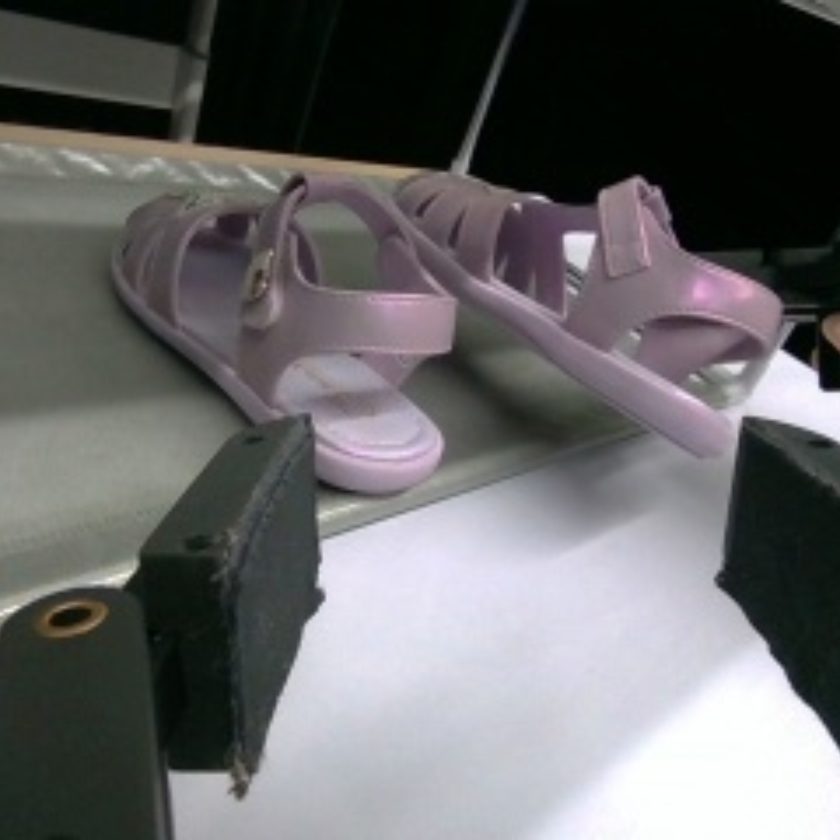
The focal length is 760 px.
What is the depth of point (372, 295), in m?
0.21
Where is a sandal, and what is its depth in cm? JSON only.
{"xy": [313, 348], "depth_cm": 21.9}
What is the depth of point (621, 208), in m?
0.25
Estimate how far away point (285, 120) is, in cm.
170.7
